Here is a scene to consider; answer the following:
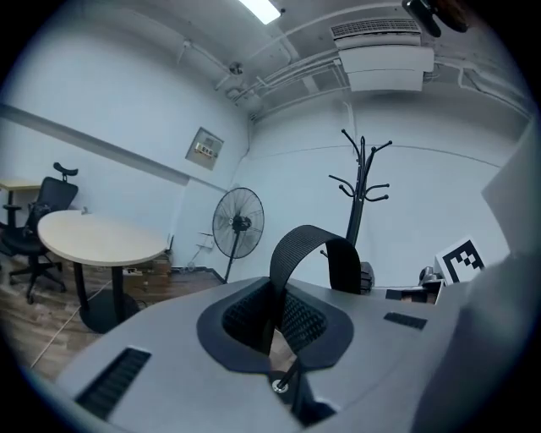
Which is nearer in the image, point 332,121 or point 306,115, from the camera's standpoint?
point 332,121

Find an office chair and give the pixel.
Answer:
[41, 207]

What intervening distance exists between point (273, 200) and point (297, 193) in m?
0.346

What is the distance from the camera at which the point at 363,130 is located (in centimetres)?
113.7

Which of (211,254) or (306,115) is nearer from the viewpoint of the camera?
(306,115)

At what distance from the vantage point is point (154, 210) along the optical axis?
1502 millimetres

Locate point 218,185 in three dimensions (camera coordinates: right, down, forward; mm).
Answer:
(-892, -515, 2146)

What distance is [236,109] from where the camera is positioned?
2.086 m

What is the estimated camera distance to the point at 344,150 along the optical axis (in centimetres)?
124.6

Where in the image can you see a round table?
[102,239]

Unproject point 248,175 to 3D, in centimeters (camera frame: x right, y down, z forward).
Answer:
(-37.0, -69.5, 219.1)

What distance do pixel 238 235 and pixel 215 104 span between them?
231.9 cm

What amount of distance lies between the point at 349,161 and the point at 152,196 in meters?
2.569

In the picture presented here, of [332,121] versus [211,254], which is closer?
[332,121]

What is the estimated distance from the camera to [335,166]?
4.215ft

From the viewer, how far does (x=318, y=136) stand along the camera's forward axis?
1.495 metres

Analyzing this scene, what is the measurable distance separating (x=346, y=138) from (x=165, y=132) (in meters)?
2.417

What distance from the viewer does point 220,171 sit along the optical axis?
212.5cm

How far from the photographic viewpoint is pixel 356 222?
0.567 meters
